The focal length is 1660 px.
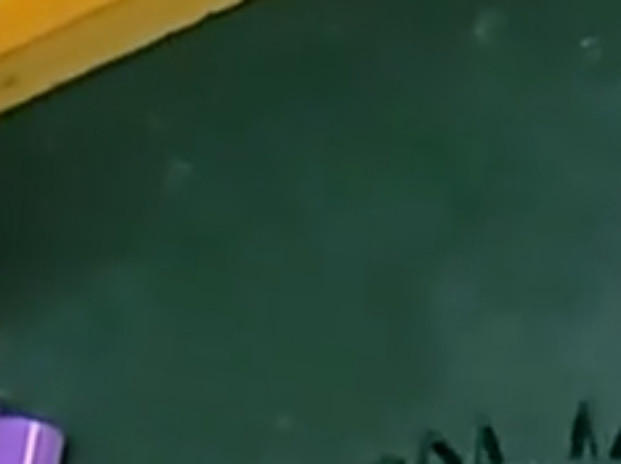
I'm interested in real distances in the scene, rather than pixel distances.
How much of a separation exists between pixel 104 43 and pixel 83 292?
0.246ft

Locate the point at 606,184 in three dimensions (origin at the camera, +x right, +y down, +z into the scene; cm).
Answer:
(7.8, -1.3, 43.1)

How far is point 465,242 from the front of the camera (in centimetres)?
42.2

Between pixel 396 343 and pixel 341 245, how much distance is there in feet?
0.106

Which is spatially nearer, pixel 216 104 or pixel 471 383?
pixel 471 383

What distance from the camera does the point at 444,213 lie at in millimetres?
428

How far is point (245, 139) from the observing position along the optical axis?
44.2 centimetres

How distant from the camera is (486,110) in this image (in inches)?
17.45

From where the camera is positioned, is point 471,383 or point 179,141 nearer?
point 471,383

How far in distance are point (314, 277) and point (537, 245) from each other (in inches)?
2.27

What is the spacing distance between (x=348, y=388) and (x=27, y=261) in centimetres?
9.1

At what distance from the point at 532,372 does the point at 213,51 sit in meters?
0.129

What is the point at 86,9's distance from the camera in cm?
46.4

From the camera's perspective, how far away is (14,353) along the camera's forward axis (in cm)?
41.6

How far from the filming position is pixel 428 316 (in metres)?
0.411

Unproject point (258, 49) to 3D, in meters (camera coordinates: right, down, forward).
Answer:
(-0.014, -0.050, 0.457)

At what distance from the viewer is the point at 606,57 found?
17.75 inches

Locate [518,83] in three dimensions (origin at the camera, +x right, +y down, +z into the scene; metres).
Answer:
(0.057, -0.040, 0.447)

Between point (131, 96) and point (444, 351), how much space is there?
4.50 inches

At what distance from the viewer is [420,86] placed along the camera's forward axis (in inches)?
17.60
